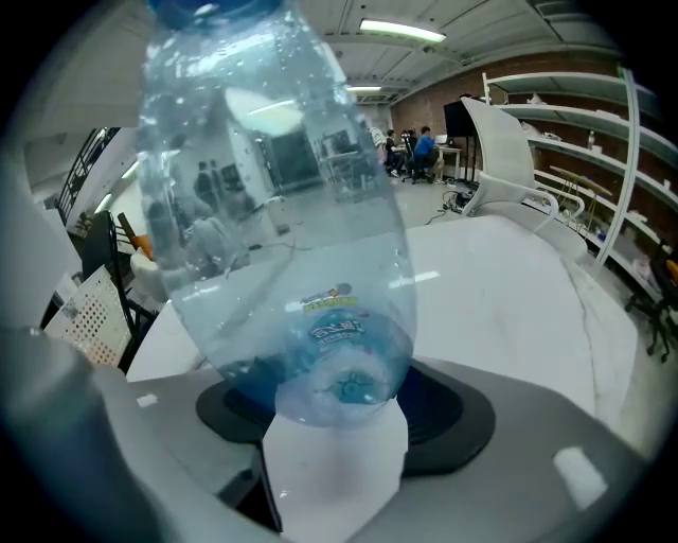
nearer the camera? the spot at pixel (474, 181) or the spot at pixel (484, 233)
The spot at pixel (484, 233) is the nearer one.
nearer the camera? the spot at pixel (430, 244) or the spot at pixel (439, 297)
The spot at pixel (439, 297) is the nearer one.
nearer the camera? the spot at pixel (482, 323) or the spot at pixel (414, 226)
The spot at pixel (482, 323) is the nearer one.
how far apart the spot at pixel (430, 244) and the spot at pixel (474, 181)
Around 3.65 m.
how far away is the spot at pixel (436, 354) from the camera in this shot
0.15 m, roughly.
